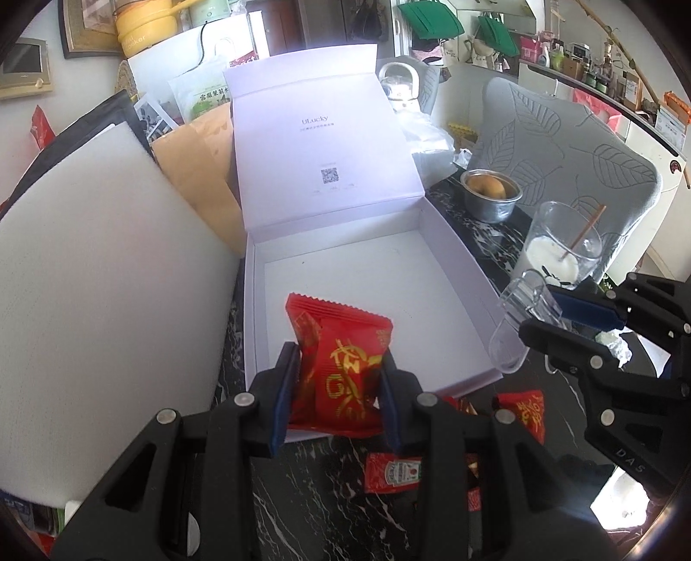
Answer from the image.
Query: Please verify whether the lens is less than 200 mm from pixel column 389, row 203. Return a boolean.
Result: false
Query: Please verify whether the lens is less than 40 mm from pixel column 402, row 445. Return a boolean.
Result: false
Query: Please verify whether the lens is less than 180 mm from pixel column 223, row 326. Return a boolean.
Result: false
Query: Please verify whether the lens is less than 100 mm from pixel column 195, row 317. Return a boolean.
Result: false
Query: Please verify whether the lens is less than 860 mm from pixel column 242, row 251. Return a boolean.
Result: true
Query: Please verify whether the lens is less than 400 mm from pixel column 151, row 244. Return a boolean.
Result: true
